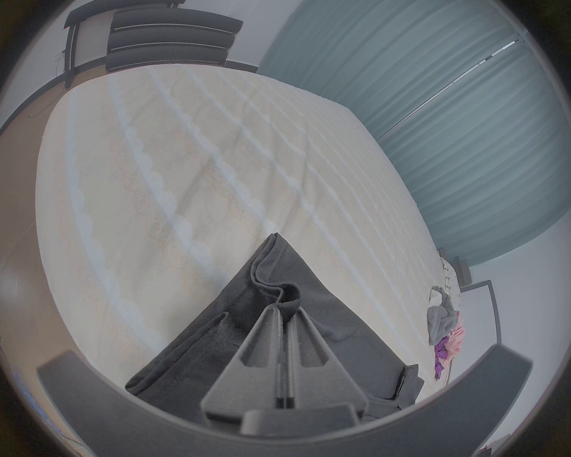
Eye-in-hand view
I want to know how far the point at (186, 253) is from the camera. Answer: 11.7 cm
I'm checking: the point at (353, 153) further than 20 cm from the camera? Reply YES or NO. Answer: YES
Give me the depth of the point at (156, 171). Answer: 12.2 cm
Which one is closer up, the point at (346, 153) or the point at (245, 293)? Answer: the point at (245, 293)
Which is nearer in depth, the point at (397, 195) or the point at (211, 348)? Answer: the point at (211, 348)
How far is the point at (353, 153) to the point at (211, 348)? Answer: 56.3 cm
